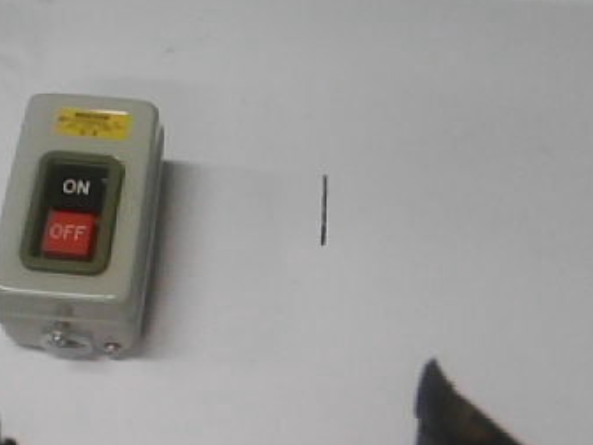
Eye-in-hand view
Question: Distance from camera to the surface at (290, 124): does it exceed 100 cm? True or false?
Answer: False

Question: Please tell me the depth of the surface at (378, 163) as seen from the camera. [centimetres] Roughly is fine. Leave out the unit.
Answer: 41

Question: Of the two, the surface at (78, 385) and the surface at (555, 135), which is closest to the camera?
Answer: surface at (78, 385)

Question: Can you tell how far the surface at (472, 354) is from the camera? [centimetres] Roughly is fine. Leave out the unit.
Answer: 37

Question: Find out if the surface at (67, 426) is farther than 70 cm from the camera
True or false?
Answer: False

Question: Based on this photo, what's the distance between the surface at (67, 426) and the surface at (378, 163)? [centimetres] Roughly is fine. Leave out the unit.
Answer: 19

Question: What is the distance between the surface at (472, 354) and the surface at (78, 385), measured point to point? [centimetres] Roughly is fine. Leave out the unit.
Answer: 16

